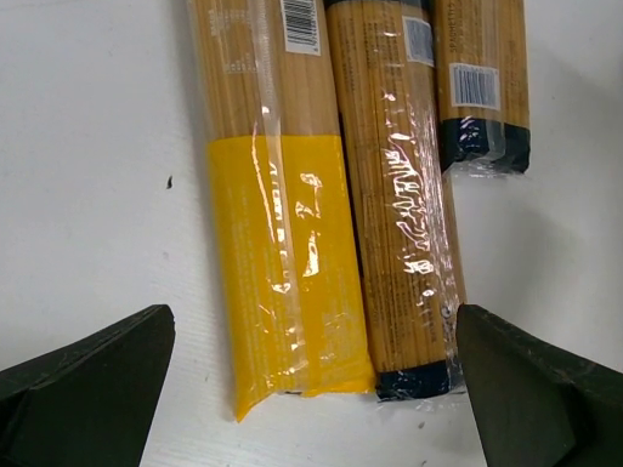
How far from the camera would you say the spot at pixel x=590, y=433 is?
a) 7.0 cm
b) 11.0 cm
a
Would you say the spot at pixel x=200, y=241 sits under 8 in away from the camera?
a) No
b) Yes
a
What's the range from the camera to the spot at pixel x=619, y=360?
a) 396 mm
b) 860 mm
a
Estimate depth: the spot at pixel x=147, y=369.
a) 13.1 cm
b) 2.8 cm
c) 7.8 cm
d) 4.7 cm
a
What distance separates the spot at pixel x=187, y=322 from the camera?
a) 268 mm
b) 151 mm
a
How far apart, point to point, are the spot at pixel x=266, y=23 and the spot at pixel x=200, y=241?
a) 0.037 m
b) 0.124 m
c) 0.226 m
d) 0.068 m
b
